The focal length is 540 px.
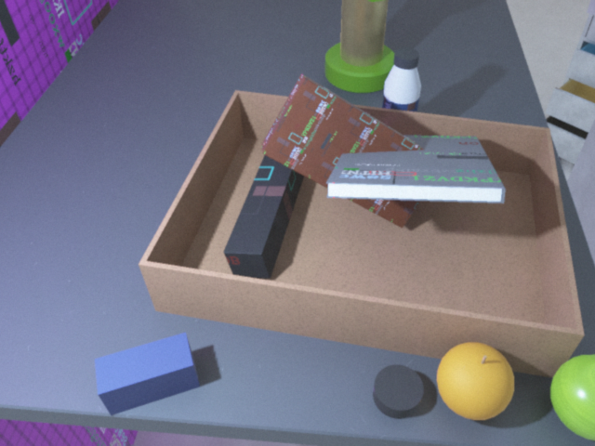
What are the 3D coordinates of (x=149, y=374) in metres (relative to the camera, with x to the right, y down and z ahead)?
(-0.126, 0.130, 0.474)

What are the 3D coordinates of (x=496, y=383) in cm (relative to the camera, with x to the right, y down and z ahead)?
(16.5, 13.2, 43.9)

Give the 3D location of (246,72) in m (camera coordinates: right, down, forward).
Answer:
(-0.082, -0.243, 0.888)

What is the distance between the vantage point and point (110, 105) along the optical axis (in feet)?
2.719

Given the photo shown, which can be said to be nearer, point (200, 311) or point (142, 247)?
point (200, 311)

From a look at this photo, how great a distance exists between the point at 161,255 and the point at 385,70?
0.468 metres

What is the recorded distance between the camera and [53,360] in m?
0.532

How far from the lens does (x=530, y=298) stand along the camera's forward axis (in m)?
0.560

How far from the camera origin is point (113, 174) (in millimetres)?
719

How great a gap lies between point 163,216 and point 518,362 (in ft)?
1.401

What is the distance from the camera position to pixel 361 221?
0.645 m

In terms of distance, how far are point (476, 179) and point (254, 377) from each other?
27.3cm

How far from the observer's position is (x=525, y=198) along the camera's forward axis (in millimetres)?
666

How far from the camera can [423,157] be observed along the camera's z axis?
55.1 centimetres

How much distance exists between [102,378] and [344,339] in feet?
0.719

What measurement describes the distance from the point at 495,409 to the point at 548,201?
0.852 feet

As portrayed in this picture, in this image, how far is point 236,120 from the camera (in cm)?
72.2

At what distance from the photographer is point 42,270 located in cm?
61.0

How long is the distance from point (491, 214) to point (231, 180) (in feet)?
1.072
